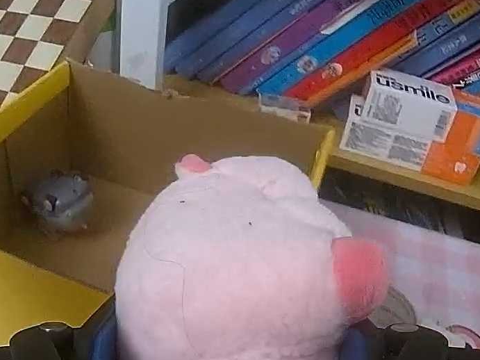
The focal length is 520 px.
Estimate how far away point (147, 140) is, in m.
0.448
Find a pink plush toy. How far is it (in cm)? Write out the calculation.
Location: (241, 283)
Endpoints: (116, 298), (377, 305)
Span in the image = √((377 - 116)² + (305 - 298)²) = 261 px
Real span ≈ 5.9 cm
Distance = focal length × real span / span in the image = 520 × 5.9 / 261 = 11.8 cm
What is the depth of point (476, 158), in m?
0.477
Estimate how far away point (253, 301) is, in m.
0.106
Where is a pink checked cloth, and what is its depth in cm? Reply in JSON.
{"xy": [460, 287], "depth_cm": 43.9}
